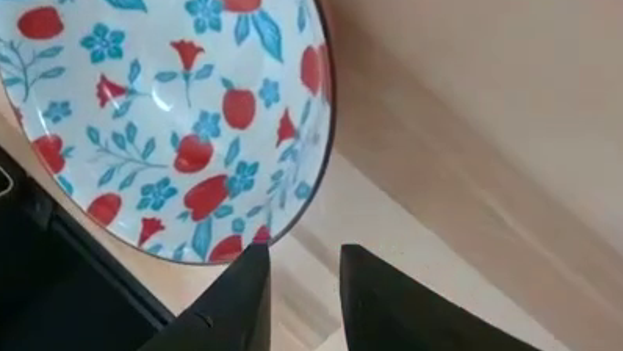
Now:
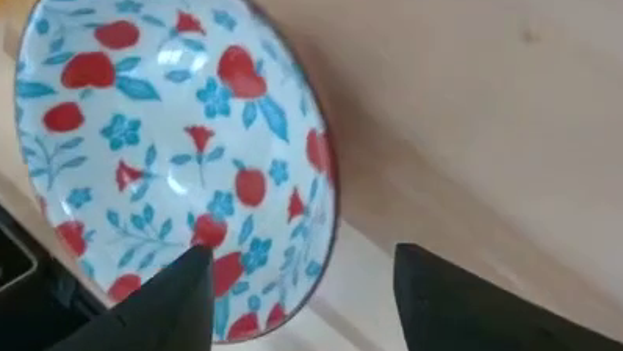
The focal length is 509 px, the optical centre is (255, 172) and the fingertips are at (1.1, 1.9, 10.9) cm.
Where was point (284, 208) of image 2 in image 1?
[273, 130]
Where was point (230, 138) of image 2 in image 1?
[220, 56]
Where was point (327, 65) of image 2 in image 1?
out of view
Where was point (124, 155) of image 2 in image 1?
[106, 69]
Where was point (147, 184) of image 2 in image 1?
[130, 100]
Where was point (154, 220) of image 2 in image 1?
[136, 138]
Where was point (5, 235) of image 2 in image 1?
out of view
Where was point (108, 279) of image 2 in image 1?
[87, 198]
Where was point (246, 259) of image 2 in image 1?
[231, 182]
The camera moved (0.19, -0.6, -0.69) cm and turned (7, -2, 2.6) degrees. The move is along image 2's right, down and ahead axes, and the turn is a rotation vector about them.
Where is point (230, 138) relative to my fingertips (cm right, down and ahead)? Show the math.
In image 1: (220, 56)
Lens distortion: small
With the camera's turn undone = (220, 56) rotated by (-7, 2, -2.6) degrees = (235, 121)
Parallax in y = 121 - 138 = -17 px
Pixels from centre = 121 - 172 = -51 px
Depth = (focal length * move down - pixels from centre * move ahead) / parallax = (509 * (-0.6) - (-51) * (-0.69)) / (-17) = (-305.4 - 35.19) / (-17) = -340.59 / (-17) = 20.0 cm
Right of the camera = (x - centre x) * depth / focal length = (230 - 255) * 20.0 / 509 = -1.0 cm
Down from the camera = (y - centre y) * depth / focal length = (138 - 172) * 20.0 / 509 = -1.3 cm
Offset = (right, down, depth) - fingertips = (-1.0, -1.3, 20.0) - (1.1, 1.9, 10.9) = (-2.1, -3.2, 9.1) cm
If I closed now, would that point be between the fingertips? no
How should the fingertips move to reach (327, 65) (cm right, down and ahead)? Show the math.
In image 1: out of view, so can't triangulate
Depth by eye ≈ 17.2 cm
Right of the camera = (x - centre x) * depth / focal length = (327 - 255) * 17.2 / 509 = 2.4 cm
Down from the camera = (y - centre y) * depth / focal length = (65 - 172) * 17.2 / 509 = -3.6 cm
Offset = (right, down, depth) - fingertips = (2.4, -3.6, 17.2) - (1.1, 1.9, 10.9) = (1.3, -5.5, 6.3) cm
If I closed now, would that point be between the fingertips? no
